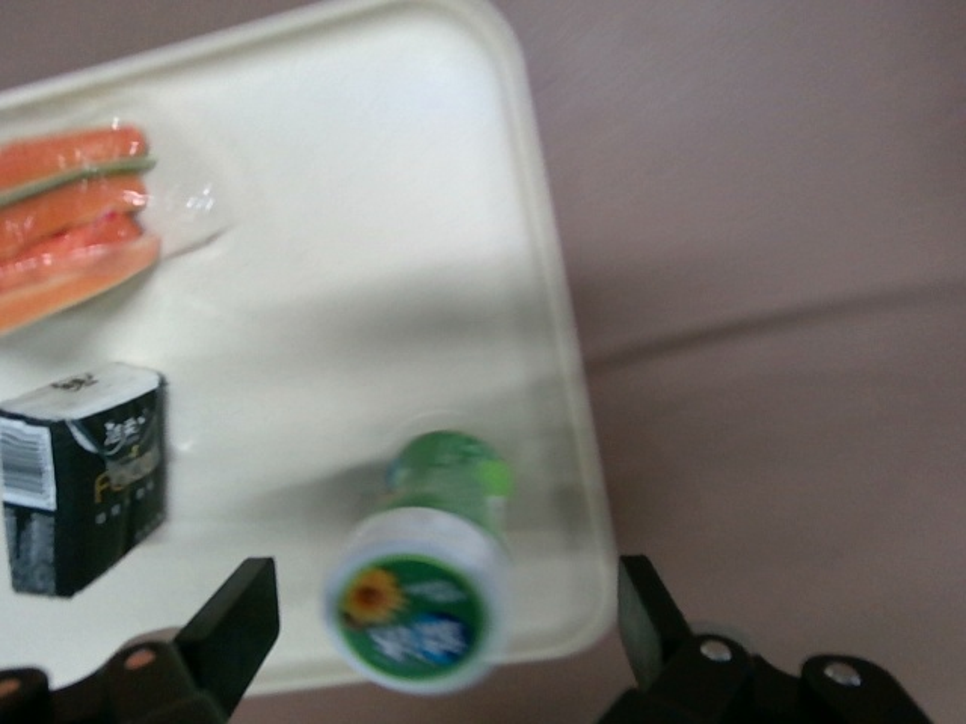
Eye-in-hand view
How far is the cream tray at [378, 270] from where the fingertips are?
117 millimetres
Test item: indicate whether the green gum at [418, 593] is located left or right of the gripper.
left
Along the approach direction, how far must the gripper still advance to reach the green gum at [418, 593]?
7 millimetres
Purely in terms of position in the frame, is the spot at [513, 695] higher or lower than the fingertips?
lower
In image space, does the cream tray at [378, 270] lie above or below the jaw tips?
above
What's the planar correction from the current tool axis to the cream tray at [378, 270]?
34 millimetres to the left, then 79 millimetres up
